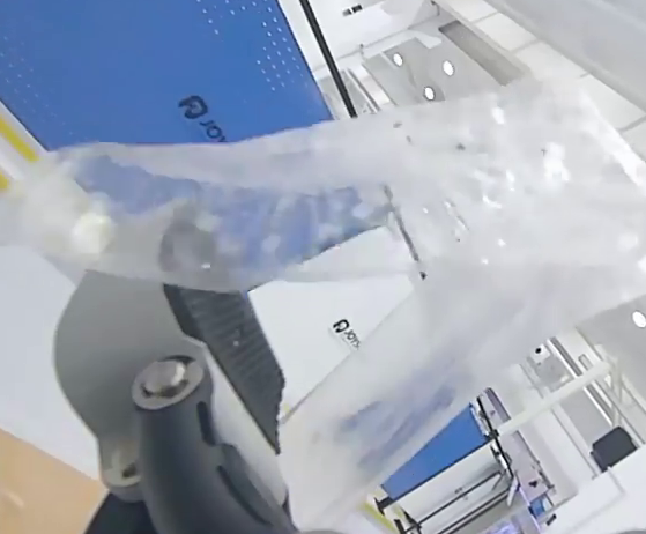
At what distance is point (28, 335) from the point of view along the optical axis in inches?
71.27

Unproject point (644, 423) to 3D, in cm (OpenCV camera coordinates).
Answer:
(466.0, 240.4, 746.9)

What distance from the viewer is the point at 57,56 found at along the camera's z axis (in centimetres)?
196.4

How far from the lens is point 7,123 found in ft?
6.857

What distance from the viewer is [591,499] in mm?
6092

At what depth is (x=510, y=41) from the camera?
978.8 centimetres

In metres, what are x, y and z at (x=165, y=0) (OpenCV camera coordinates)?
(-0.512, -0.870, 1.906)

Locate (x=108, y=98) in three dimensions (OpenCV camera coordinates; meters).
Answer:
(-0.726, -0.582, 2.089)

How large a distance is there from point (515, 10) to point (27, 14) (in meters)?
9.997

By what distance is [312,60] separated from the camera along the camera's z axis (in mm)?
2266

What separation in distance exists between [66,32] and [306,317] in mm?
1690

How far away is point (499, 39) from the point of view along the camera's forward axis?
9.883 m

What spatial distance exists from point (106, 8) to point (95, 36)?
10.2 cm

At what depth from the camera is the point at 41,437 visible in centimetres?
166.3

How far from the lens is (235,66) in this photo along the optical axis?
6.909 feet

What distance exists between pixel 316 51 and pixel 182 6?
518mm
